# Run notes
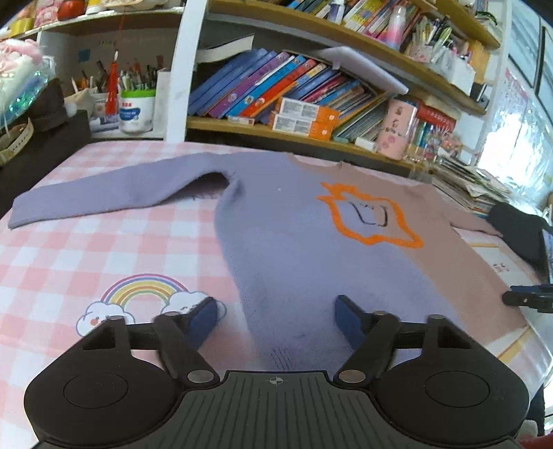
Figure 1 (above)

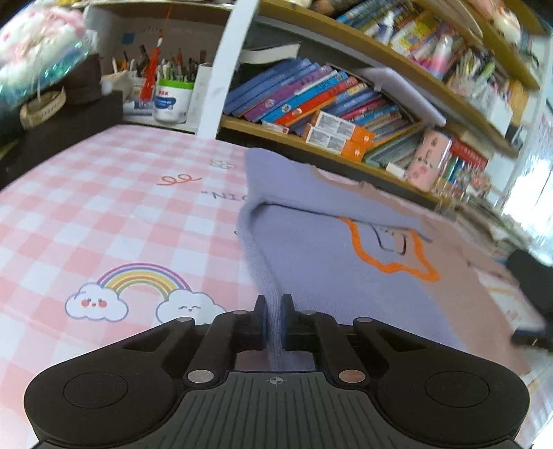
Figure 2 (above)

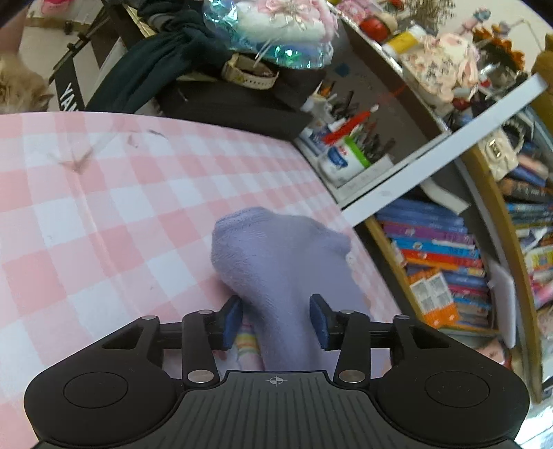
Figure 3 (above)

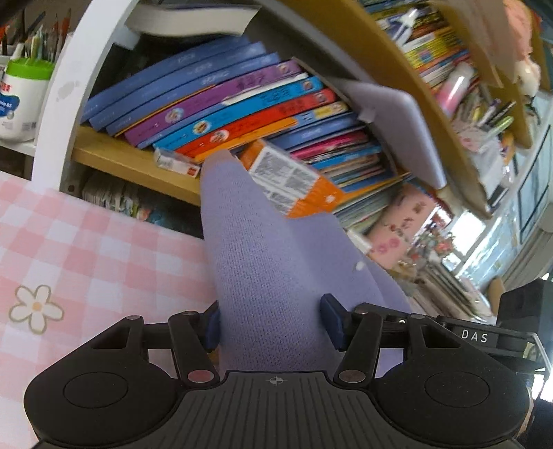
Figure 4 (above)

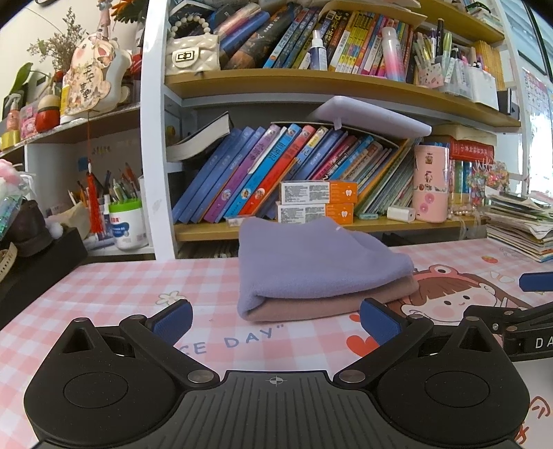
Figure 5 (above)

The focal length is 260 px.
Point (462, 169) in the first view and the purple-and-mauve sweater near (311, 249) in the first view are 24.7 in apart.
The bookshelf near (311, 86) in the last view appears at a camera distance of 17.4 in.
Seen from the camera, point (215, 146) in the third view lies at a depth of 10.2 in.
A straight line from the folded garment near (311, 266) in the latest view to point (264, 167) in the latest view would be 11.4 in long.
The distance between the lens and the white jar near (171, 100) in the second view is 18.6 in.
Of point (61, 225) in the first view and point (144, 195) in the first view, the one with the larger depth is point (144, 195) in the first view.
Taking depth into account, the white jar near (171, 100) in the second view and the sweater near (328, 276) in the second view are 20.0 in apart.
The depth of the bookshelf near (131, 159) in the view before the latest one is 9.7 in.
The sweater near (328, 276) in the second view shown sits 8.1 in from the camera.
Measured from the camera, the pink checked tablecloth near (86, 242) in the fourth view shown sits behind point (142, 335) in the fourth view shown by 3.6 in.
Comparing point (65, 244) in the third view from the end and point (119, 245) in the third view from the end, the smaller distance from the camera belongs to point (65, 244) in the third view from the end.
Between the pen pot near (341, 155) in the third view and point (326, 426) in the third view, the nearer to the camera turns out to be point (326, 426) in the third view.
